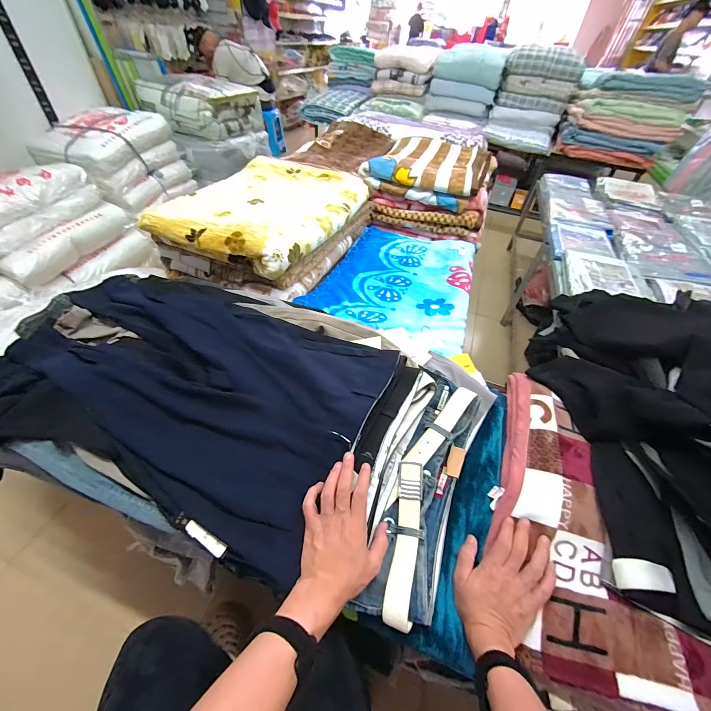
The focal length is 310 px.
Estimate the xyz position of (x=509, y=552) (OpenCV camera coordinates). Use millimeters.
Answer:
(229, 293, 461)

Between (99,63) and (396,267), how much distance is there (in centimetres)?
229.9

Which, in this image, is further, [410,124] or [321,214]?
[410,124]

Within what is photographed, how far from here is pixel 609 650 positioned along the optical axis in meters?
0.402

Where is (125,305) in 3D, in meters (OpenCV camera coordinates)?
(-0.550, -0.119, 0.741)

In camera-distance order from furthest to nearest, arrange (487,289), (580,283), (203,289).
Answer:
(487,289) > (580,283) > (203,289)

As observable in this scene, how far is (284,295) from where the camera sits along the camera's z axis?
2.976 feet

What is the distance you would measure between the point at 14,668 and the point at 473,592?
1414mm

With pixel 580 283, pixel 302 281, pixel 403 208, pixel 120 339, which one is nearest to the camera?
pixel 120 339

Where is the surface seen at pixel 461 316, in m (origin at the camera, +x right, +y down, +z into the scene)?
(0.333, -0.121, 0.975)

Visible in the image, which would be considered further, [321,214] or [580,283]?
[580,283]

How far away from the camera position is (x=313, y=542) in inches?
16.73

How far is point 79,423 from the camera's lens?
55.0 cm

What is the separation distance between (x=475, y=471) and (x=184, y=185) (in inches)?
90.77

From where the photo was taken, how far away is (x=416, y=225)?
1.338 metres

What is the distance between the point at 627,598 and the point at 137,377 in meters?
0.850

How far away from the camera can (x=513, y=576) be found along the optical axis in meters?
0.450

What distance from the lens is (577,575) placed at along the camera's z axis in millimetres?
457

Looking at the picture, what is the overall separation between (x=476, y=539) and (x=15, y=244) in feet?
6.591

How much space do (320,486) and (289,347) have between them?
285 mm

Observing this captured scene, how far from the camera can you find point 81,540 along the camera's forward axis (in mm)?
1054

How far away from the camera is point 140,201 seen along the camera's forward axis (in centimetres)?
174.6

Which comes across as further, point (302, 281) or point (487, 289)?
point (487, 289)
